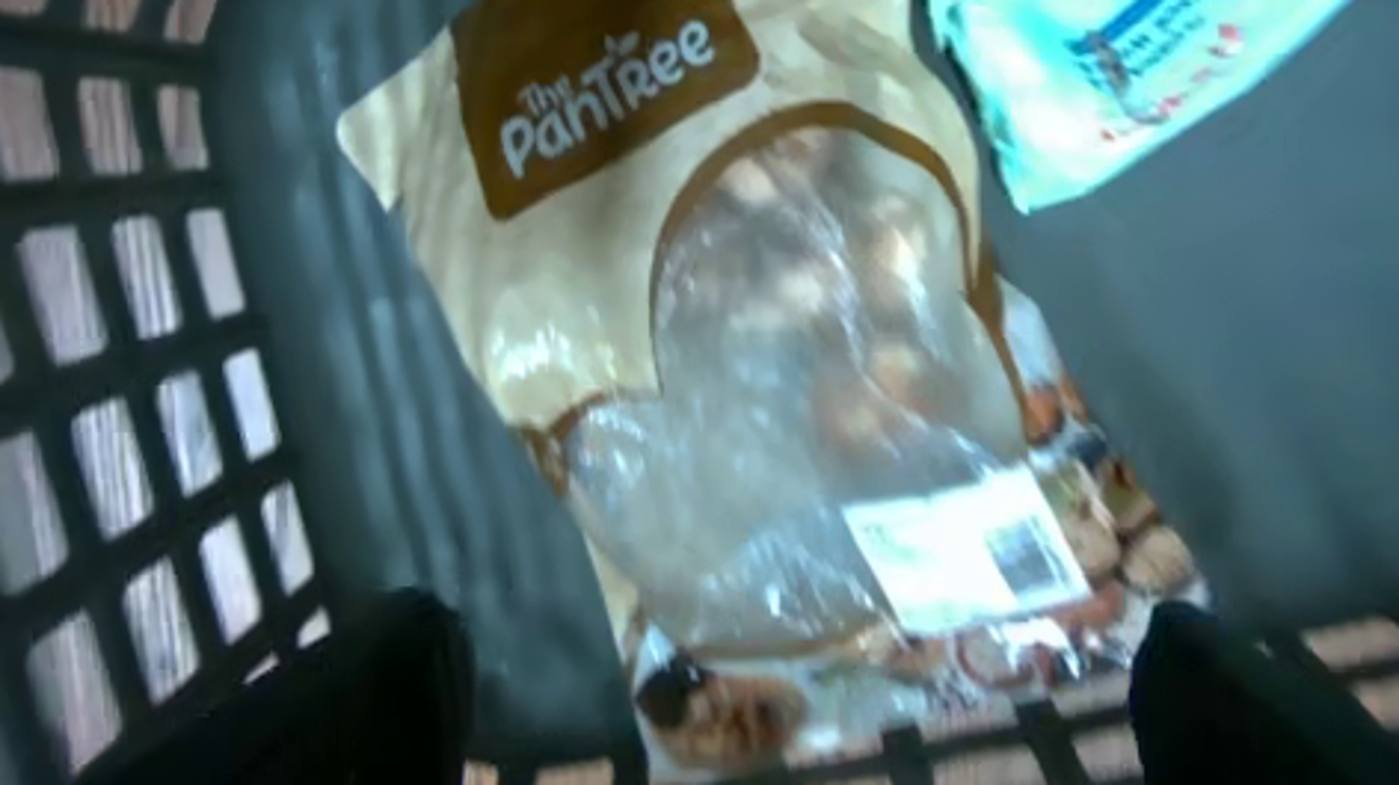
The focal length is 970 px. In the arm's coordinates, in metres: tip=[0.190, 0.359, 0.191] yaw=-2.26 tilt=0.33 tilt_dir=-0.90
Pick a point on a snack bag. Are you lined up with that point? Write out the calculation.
Snack bag: pixel (730, 274)
Going straight down, the gripper lands at: (753, 387)
Offset right in the image ~ -0.005 m
Offset up in the image ~ 0.025 m
Image right, in the arm's axes = (cos(yaw), sin(yaw)) = (cos(-2.26), sin(-2.26)) = (-0.636, -0.772)
Image up, in the arm's axes = (-sin(yaw), cos(yaw)) = (0.772, -0.636)
Move = offset right * image right + offset up * image up = -0.005 * (-0.636, -0.772) + 0.025 * (0.772, -0.636) = (0.022, -0.012) m
Goal = tip + move = (0.190, 0.359) + (0.022, -0.012) = (0.212, 0.347) m
Distance to move = sqrt(0.022**2 + (-0.012)**2) = 0.025 m
Lined up (within 0.02 m)? 0.025 >= 0.02, so no
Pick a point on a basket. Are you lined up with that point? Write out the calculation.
Basket: pixel (19, 214)
Going straight down, the gripper lands at: (753, 387)
Offset right in the image ~ -0.135 m
Offset up in the image ~ 0.038 m
Image right, in the arm's axes = (cos(yaw), sin(yaw)) = (cos(-2.26), sin(-2.26)) = (-0.636, -0.772)
Image up, in the arm's axes = (-sin(yaw), cos(yaw)) = (0.772, -0.636)
Move = offset right * image right + offset up * image up = -0.135 * (-0.636, -0.772) + 0.038 * (0.772, -0.636) = (0.115, 0.080) m
Goal = tip + move = (0.190, 0.359) + (0.115, 0.080) = (0.305, 0.439) m
Distance to move = sqrt(0.115**2 + 0.080**2) = 0.140 m
Lined up (within 0.02 m)? 0.140 >= 0.02, so no
